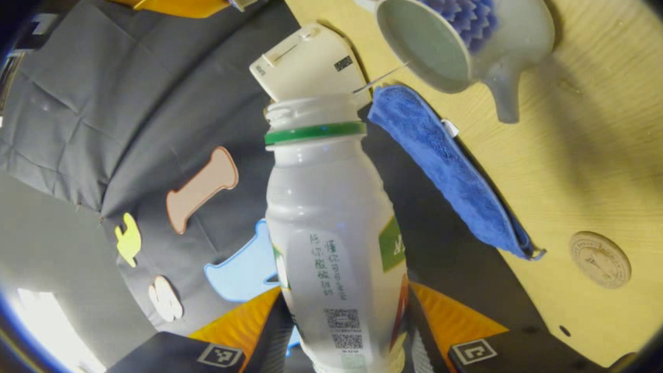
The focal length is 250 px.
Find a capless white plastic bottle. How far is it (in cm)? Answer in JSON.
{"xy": [331, 219], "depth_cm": 8.2}
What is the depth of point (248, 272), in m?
0.579
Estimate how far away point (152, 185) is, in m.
0.728
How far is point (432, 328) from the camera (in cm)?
7.9
